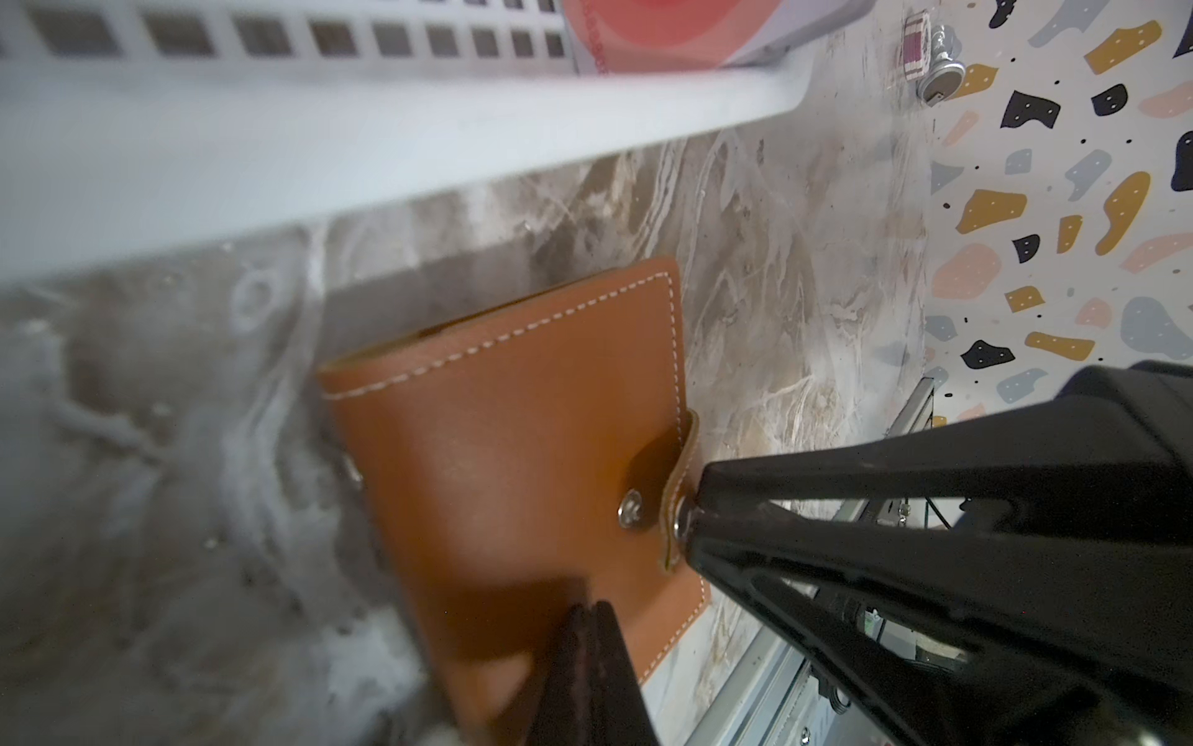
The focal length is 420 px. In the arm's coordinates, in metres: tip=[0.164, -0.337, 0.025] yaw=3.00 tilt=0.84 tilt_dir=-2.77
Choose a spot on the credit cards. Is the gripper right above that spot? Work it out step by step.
Credit cards: pixel (651, 32)
Spot straight below the gripper: (538, 602)
Error right in the image ≈ 0.012 m
Error up in the image ≈ 0.120 m
Image right, in the arm's axes = (cos(yaw), sin(yaw)) = (cos(3.00), sin(3.00)) = (-0.990, 0.141)
Image up, in the arm's axes = (-sin(yaw), cos(yaw)) = (-0.141, -0.990)
Move = error right × image right + error up × image up = 0.012 × (-0.990, 0.141) + 0.120 × (-0.141, -0.990) = (-0.029, -0.117) m
Goal = tip + move = (0.164, -0.337) + (-0.029, -0.117) = (0.135, -0.454) m
Length of the move = √((-0.029)² + (-0.117)²) = 0.121 m
Lined up (within 0.02 m)? 0.121 ≥ 0.02, so no
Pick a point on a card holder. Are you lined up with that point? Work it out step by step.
Card holder: pixel (516, 439)
Spot straight below the gripper: (538, 602)
Error right in the image ≈ -0.017 m
Error up in the image ≈ 0.044 m
Image right, in the arm's axes = (cos(yaw), sin(yaw)) = (cos(3.00), sin(3.00)) = (-0.990, 0.141)
Image up, in the arm's axes = (-sin(yaw), cos(yaw)) = (-0.141, -0.990)
Move = error right × image right + error up × image up = -0.017 × (-0.990, 0.141) + 0.044 × (-0.141, -0.990) = (0.011, -0.046) m
Goal = tip + move = (0.164, -0.337) + (0.011, -0.046) = (0.175, -0.383) m
Length of the move = √(0.011² + (-0.046)²) = 0.047 m
Lined up (within 0.02 m)? 0.047 ≥ 0.02, so no
